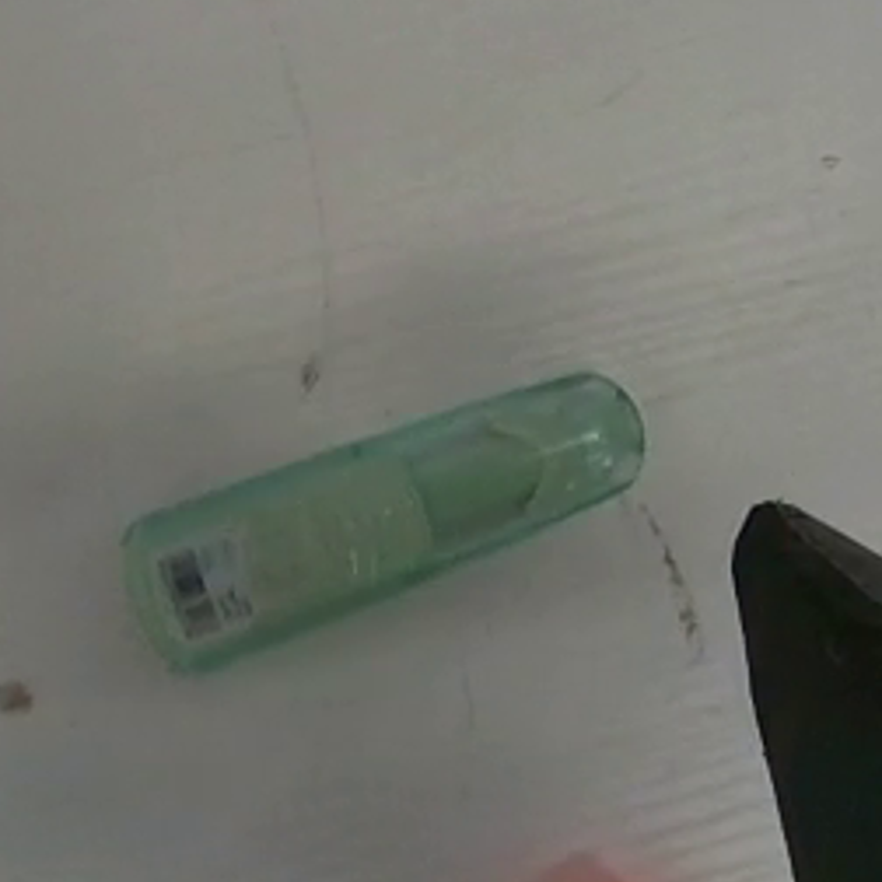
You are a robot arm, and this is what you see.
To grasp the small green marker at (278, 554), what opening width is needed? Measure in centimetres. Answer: 2.4
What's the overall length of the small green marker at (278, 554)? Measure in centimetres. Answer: 8.6
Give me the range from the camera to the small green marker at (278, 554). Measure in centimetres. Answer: 21.9
